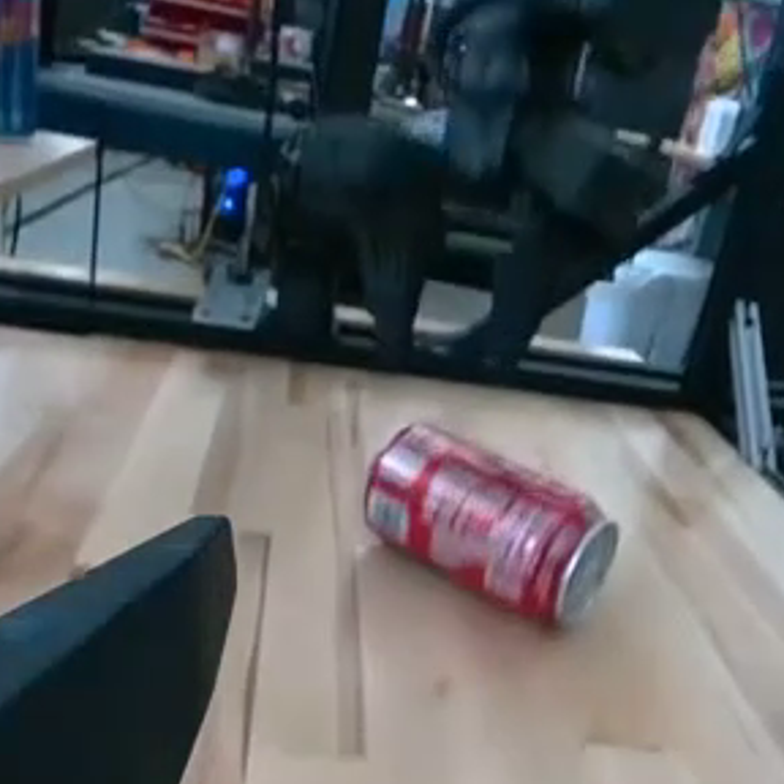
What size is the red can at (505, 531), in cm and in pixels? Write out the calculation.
True span ≈ 13.1 cm
Edges: (370, 469), (602, 576)
Span in the image = √((602 - 370)² + (576 - 469)²) = 255 px
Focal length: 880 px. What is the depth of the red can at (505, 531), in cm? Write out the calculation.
Distance from the camera = focal length · true span / span in the image = 880 · 13.1 / 255 = 45.2 cm
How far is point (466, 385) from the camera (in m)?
0.753
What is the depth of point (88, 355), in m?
0.646
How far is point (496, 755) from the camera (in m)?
0.348
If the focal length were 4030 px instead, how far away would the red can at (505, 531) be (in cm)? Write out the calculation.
Distance from the camera = focal length · true span / span in the image = 4030 · 13.1 / 255 = 207.0 cm
